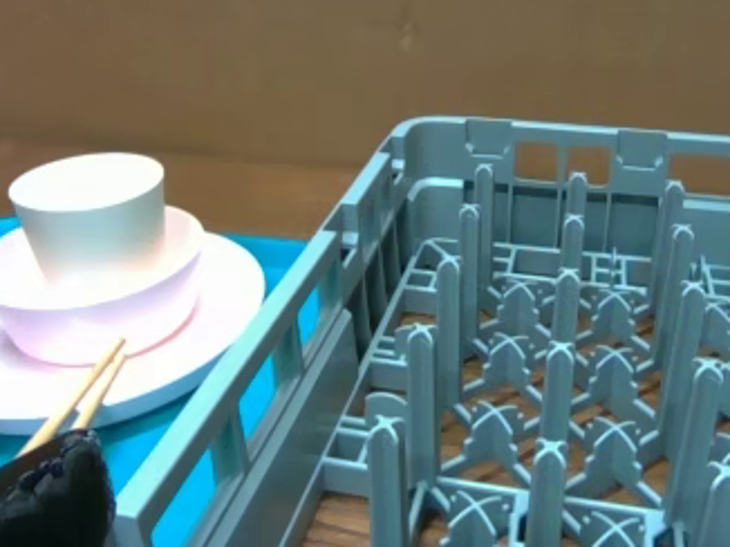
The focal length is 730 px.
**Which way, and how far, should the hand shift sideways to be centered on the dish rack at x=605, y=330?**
8.3cm to the right

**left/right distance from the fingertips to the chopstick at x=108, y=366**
16.7cm to the left

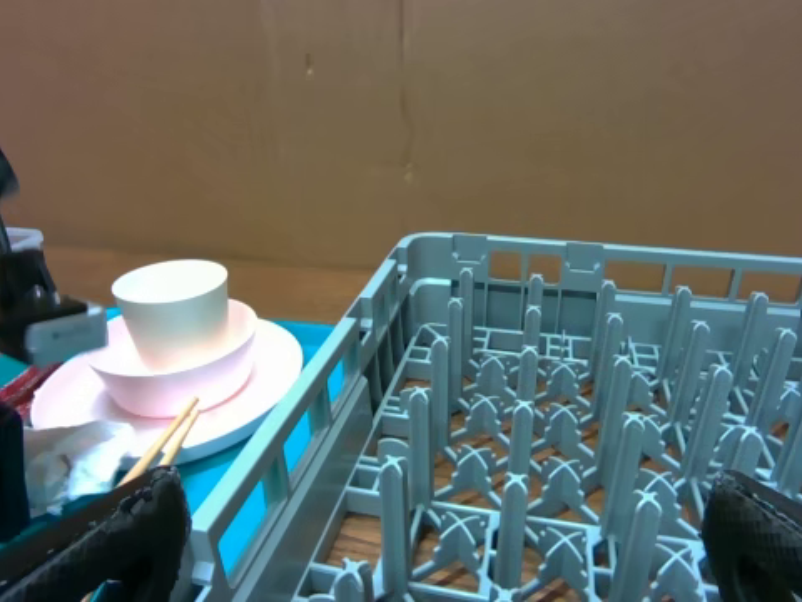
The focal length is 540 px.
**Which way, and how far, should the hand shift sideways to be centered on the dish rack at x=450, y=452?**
0.3cm to the right

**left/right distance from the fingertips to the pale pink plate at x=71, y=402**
26.4cm to the left

